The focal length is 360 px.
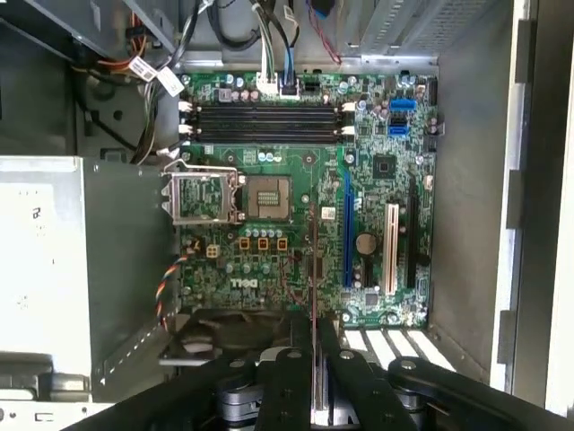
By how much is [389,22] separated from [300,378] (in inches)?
10.65

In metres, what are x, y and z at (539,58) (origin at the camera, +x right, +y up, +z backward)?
(0.128, 0.081, -0.178)

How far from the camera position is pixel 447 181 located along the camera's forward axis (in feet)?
1.04

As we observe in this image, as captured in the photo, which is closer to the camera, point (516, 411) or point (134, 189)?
point (516, 411)

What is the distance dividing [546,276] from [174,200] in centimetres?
27.9

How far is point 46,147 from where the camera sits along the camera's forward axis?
0.32m

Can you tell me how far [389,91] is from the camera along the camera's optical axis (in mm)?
332

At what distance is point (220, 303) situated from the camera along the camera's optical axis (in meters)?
0.35

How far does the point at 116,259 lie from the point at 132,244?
0.03 meters

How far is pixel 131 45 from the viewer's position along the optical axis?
320 mm

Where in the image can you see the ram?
(313, 260)

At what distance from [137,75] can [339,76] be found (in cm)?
18.2

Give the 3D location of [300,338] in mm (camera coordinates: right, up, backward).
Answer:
(5, -46, -138)

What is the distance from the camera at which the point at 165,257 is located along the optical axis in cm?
33.2

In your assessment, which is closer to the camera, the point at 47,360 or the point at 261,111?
the point at 47,360

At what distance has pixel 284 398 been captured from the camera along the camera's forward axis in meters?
0.09

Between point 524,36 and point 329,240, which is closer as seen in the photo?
point 524,36

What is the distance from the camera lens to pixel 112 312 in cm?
23.5
